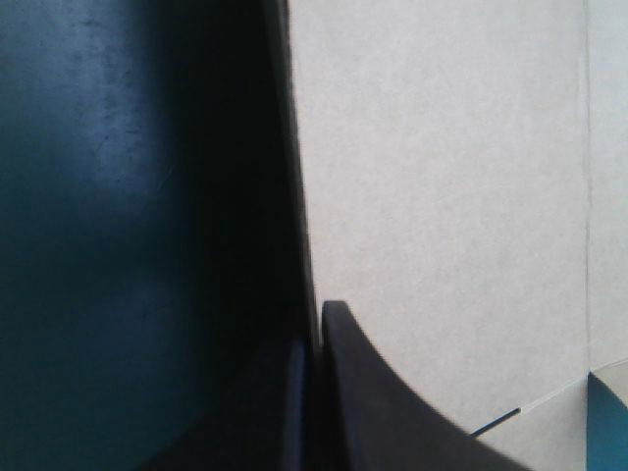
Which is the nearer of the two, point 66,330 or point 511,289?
point 66,330

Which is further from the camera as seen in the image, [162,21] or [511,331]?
[511,331]

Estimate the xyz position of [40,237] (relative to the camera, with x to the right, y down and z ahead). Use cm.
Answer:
(-8.8, 0.9, 15.9)

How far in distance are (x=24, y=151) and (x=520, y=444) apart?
30.3 cm

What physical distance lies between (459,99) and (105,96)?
156 millimetres

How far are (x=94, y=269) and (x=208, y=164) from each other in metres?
0.05

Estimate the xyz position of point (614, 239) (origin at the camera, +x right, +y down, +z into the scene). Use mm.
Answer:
(190, 18, 305)

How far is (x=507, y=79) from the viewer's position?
0.799ft

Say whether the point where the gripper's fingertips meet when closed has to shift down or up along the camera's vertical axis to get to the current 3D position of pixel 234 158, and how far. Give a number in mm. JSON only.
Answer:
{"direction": "up", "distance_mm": 52}

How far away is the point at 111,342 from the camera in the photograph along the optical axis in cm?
17.5

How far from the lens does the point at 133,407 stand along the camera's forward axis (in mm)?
182

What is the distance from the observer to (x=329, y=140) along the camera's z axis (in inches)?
7.99

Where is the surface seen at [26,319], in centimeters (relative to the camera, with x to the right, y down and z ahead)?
(-9.3, 3.6, 16.1)

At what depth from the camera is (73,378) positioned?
0.559 ft

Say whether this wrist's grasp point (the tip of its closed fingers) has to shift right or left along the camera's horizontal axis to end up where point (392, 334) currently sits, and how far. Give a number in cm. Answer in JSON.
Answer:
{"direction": "right", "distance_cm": 3.8}

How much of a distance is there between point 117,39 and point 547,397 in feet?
0.99

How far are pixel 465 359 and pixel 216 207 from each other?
163 millimetres

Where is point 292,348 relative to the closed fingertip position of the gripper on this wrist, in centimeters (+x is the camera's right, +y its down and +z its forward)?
(-0.5, -0.5, -2.7)

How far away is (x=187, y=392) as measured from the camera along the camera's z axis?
0.19 meters

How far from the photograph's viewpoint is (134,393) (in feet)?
0.59

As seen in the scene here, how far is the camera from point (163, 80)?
0.17 metres

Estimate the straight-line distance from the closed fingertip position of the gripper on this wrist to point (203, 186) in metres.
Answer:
0.08

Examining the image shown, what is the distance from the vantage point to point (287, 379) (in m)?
0.08

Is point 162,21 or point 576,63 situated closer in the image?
point 162,21

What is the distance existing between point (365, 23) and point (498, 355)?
19.3 cm
